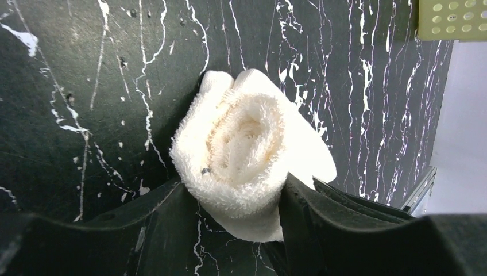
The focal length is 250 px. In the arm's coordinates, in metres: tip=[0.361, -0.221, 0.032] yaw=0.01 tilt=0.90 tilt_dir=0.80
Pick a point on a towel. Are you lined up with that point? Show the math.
Towel: pixel (246, 140)
Where the gripper would land if it went straight down: (217, 163)
Error right in the picture ≈ -0.007 m, after correcting for the viewing angle (in raw pixels, the point is right of the landing spot)
Error up in the picture ≈ 0.024 m
Picture right, in the arm's axes = (cos(yaw), sin(yaw)) = (cos(0.01), sin(0.01)) = (1.000, 0.010)
Picture up, in the arm's axes = (-sin(yaw), cos(yaw)) = (-0.010, 1.000)
Move = error right × picture right + error up × picture up = -0.007 × (1.000, 0.010) + 0.024 × (-0.010, 1.000) = (-0.007, 0.024) m
Target = tip + move = (0.361, -0.221) + (-0.007, 0.024) = (0.354, -0.197) m
Length of the move = √((-0.007)² + 0.024²) = 0.025 m
Lined up (within 0.02 m)? 0.025 ≥ 0.02, so no
